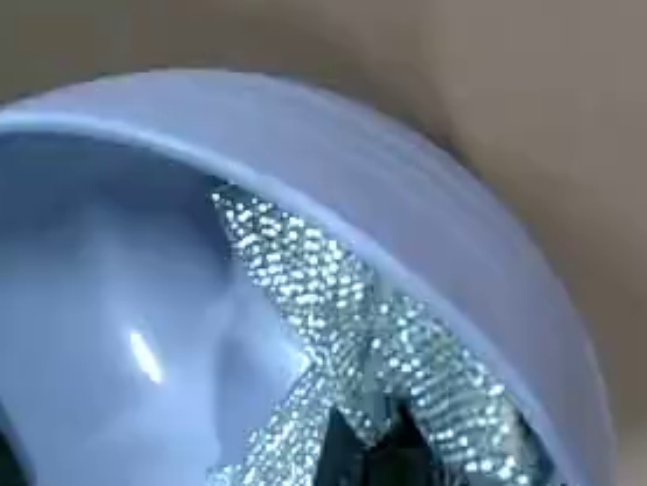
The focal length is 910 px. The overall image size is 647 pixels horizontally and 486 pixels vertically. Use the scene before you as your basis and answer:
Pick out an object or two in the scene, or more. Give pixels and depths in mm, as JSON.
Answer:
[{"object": "silver sponge cloth", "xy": [360, 360], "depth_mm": 148}]

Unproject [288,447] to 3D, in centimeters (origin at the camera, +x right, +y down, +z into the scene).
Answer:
(-0.6, 3.5, 16.6)

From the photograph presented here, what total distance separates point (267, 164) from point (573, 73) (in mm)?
64

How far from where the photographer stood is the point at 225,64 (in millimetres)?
179

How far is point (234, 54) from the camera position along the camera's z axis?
0.177m

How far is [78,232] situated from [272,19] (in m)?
0.059

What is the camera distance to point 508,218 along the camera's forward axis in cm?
14.0

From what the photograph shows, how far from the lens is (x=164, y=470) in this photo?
200 millimetres

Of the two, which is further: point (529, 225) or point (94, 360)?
point (94, 360)

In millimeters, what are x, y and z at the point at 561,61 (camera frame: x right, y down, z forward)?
(41, -31, 150)

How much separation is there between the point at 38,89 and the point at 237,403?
8.0 centimetres

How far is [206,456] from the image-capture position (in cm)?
20.1

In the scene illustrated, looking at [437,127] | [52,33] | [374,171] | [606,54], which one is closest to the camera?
[374,171]

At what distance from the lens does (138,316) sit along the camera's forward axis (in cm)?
20.0

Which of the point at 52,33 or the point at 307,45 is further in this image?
the point at 52,33

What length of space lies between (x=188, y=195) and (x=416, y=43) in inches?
2.25

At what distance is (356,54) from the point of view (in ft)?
0.545

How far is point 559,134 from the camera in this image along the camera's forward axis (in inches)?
6.19
